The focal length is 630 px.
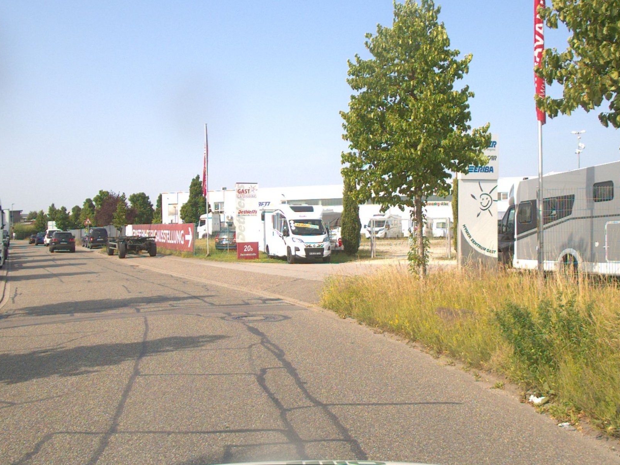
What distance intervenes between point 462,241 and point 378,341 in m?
8.93

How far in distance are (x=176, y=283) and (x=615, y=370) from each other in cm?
1776

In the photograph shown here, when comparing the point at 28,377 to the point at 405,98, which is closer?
the point at 28,377

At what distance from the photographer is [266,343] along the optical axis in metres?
8.99

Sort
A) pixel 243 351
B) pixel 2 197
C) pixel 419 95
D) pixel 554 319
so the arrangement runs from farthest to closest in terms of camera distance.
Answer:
pixel 2 197 → pixel 419 95 → pixel 243 351 → pixel 554 319

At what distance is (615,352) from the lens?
5.27m

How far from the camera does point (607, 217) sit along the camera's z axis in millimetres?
14178

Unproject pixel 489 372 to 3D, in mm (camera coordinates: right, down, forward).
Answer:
(1965, 1468, 6893)

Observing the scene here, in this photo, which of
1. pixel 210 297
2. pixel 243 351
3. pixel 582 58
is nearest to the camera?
pixel 582 58

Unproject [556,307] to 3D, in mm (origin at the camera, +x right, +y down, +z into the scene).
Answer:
(2323, 671, 5940)

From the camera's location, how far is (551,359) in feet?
19.4

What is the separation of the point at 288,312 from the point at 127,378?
5839 millimetres

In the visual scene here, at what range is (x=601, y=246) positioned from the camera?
47.4 ft

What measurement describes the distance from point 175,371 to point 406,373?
2.62m

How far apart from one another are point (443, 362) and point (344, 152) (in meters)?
5.60

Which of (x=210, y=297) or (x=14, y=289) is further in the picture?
(x=14, y=289)

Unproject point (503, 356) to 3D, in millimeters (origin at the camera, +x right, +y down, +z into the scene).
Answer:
(2116, 1292, 6889)

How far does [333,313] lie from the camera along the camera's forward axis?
1246 cm

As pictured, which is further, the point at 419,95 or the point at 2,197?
the point at 2,197

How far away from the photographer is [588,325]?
5.59 metres

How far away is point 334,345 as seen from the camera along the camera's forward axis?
8817 mm

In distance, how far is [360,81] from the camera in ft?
38.6

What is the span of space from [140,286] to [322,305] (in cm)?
842
